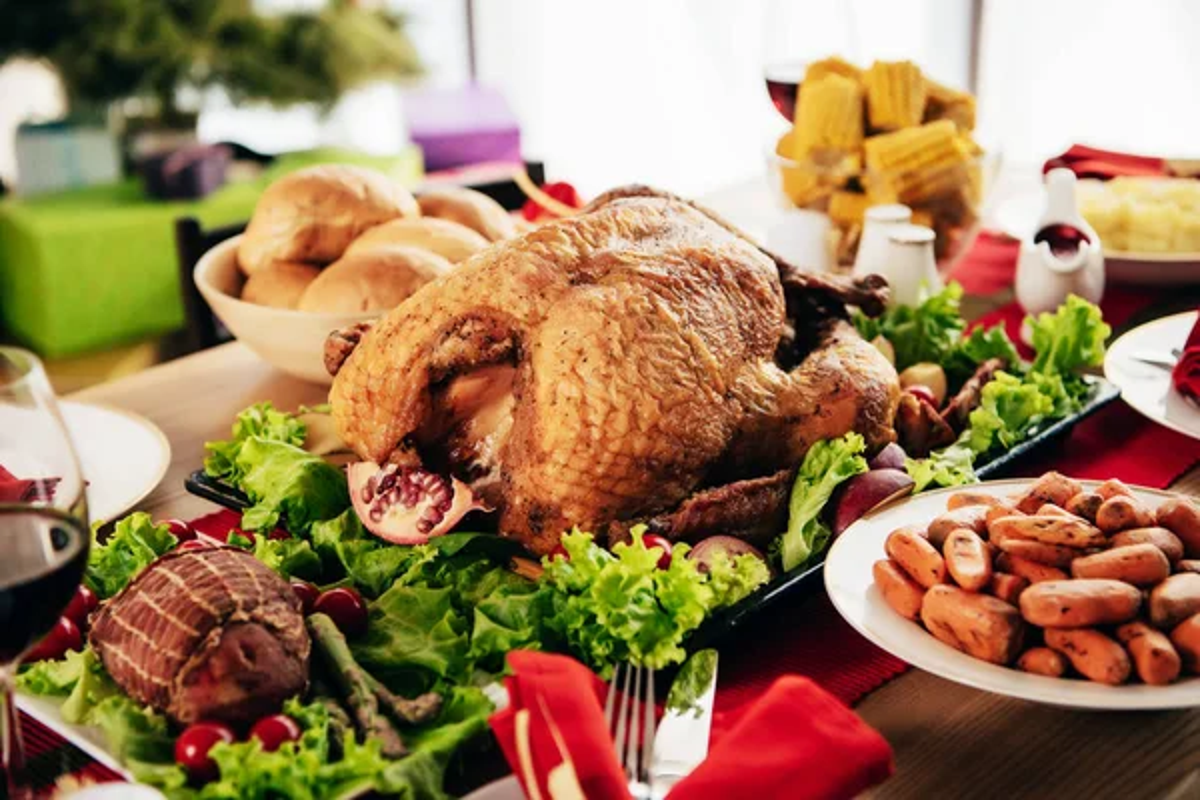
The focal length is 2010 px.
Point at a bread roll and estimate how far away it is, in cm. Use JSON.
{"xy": [319, 215], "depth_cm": 136.4}
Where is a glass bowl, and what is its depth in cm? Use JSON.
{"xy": [889, 187], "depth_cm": 150.9}
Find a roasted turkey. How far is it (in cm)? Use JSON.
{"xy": [607, 383], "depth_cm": 107.4}
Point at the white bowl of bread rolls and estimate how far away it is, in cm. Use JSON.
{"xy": [339, 257], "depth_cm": 137.8}
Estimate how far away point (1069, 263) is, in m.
1.446
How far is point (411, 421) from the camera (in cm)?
113.3
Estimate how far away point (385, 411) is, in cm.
113.4
